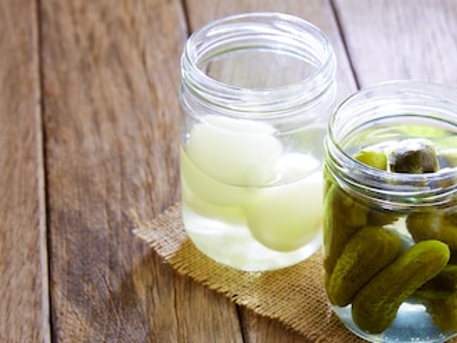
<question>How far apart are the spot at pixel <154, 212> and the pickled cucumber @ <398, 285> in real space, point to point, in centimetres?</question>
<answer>16.1 cm.</answer>
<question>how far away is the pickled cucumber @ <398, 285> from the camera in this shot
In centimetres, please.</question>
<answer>71.9 cm.</answer>
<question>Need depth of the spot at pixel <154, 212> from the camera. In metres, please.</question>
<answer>0.829 m.</answer>
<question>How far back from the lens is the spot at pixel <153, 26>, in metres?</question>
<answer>0.940 m.</answer>
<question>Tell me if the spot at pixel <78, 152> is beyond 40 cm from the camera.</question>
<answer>Yes.</answer>
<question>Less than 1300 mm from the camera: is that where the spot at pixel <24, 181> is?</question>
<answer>Yes.</answer>
